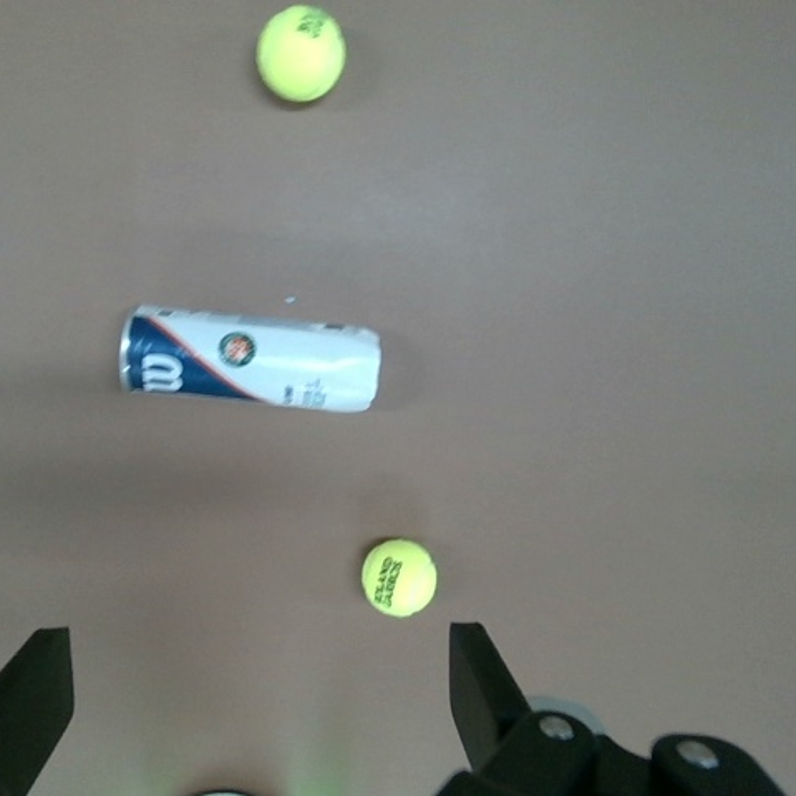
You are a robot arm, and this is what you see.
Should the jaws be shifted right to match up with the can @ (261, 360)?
Nope.
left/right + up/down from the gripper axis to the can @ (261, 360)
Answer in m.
Left: 0.021 meters, up: 0.050 meters.
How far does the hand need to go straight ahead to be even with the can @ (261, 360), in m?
0.367 meters.
